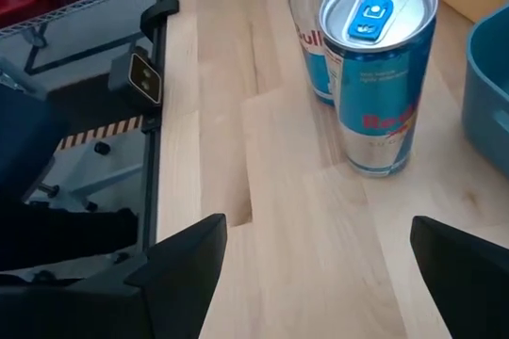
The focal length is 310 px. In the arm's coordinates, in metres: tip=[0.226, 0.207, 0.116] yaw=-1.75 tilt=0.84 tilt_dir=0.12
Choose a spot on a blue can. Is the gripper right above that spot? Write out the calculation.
Blue can: pixel (379, 31)
Where the gripper would land: (359, 268)
Gap right in the picture ≈ 0.030 m
Gap up in the picture ≈ 0.084 m
Picture right, in the arm's axes = (cos(yaw), sin(yaw)) = (cos(-1.75), sin(-1.75)) = (-0.178, -0.984)
Picture up, in the arm's axes = (-sin(yaw), cos(yaw)) = (0.984, -0.178)
Move = gap right × picture right + gap up × picture up = 0.030 × (-0.178, -0.984) + 0.084 × (0.984, -0.178) = (0.077, -0.044) m
New position = tip + move = (0.226, 0.207) + (0.077, -0.044) = (0.303, 0.163) m
Length of the move = √(0.077² + (-0.044)²) = 0.089 m
Lined up (within 0.02 m)? 0.089 ≥ 0.02, so no
